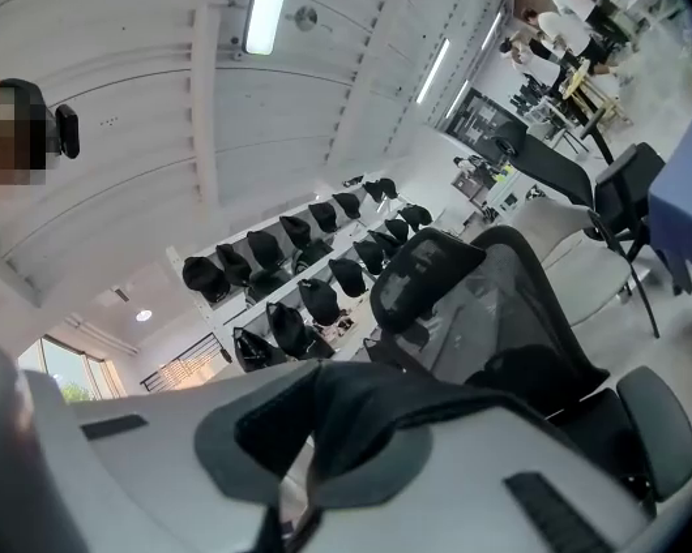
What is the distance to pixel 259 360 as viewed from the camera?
703 millimetres

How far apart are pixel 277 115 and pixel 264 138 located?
287 mm

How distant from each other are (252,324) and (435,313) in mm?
723

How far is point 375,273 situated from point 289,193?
171.1 cm

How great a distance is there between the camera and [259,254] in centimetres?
95.5

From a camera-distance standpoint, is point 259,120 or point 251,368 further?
point 259,120

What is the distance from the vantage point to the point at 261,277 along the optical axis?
109.4 centimetres

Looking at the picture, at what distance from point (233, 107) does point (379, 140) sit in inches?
122.76

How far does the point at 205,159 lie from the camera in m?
1.25

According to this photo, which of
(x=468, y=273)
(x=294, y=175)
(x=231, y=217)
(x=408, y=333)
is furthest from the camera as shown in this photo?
(x=294, y=175)

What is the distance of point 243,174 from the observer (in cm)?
184.0

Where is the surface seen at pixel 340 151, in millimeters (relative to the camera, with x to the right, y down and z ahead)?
(-53, -1946, 2757)

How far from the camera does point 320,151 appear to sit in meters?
2.57

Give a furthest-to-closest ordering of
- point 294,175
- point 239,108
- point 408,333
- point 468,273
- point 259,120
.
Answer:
point 294,175, point 259,120, point 239,108, point 408,333, point 468,273

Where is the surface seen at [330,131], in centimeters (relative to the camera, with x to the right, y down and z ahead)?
(-16.6, -206.1, 238.7)

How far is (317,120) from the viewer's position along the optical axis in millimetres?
2062

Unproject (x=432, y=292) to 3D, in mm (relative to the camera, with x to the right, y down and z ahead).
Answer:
(249, 48, 554)

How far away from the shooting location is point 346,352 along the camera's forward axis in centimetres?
90.3

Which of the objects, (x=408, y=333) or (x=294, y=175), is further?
(x=294, y=175)

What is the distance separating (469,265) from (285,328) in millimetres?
702

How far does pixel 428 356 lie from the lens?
0.60m

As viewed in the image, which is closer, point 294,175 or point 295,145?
point 295,145

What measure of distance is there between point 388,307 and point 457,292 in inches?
8.09
